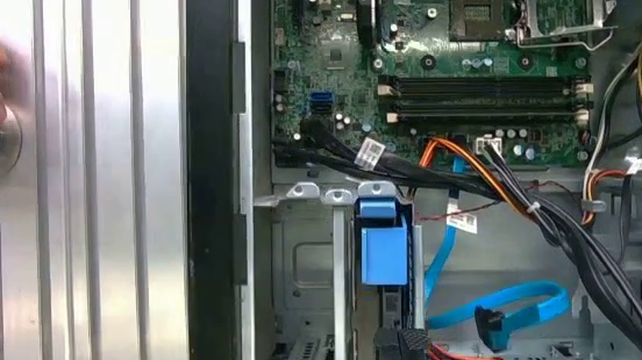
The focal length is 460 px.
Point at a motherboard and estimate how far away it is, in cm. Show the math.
Position in the image: (427, 19)
Edge pixels: (273, 28), (583, 28)
Size in pixels = 583 - 273 = 310 px
Physical size ~ 23.0 cm
Depth = focal length * physical size / size in pixels = 460 * 23.0 / 310 = 34.1 cm
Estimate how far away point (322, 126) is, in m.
0.306
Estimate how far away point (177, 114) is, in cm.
37.4
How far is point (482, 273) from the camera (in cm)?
37.2
